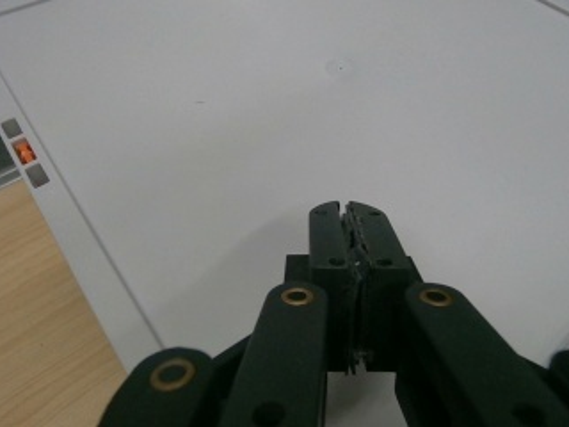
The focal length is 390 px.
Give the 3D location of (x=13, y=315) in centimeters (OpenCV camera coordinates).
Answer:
(-18.9, 7.1, 27.7)

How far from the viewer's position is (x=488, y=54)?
16.2 centimetres

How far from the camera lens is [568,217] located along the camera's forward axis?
117 millimetres

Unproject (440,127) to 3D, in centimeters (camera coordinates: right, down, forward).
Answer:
(5.8, -3.2, 14.0)

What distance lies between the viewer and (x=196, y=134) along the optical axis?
13.7 cm

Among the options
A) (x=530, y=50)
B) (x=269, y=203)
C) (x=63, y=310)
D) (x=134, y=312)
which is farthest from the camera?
(x=63, y=310)

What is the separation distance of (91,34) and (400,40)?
0.437ft

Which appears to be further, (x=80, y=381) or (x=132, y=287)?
(x=80, y=381)

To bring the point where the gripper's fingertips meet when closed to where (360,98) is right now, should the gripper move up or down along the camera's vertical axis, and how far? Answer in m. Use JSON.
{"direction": "up", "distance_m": 0.052}

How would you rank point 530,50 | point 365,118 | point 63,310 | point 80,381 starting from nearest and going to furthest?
point 365,118 → point 530,50 → point 80,381 → point 63,310

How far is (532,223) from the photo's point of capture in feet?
0.383

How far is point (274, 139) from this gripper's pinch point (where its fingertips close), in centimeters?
4.5

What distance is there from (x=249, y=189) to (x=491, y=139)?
0.089 m

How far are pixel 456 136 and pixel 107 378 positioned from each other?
250mm

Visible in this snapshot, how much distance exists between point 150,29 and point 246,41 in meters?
0.042

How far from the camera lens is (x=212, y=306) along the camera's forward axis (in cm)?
10.4

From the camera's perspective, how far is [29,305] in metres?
0.281

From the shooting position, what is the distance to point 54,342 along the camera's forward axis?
0.875 feet

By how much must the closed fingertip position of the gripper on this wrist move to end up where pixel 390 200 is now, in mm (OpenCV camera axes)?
(19, -12, 10)

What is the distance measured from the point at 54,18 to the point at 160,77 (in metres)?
0.065

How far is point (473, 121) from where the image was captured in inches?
5.55

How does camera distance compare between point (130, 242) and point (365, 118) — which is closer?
point (130, 242)

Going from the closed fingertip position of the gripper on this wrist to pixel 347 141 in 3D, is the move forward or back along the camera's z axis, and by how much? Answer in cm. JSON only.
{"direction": "forward", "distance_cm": 2.3}

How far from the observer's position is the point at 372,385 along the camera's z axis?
8.1 centimetres

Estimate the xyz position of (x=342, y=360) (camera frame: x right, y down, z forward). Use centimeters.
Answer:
(1.2, 3.1, 8.0)

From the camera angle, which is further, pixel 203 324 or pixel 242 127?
pixel 242 127

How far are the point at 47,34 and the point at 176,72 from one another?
0.062 m
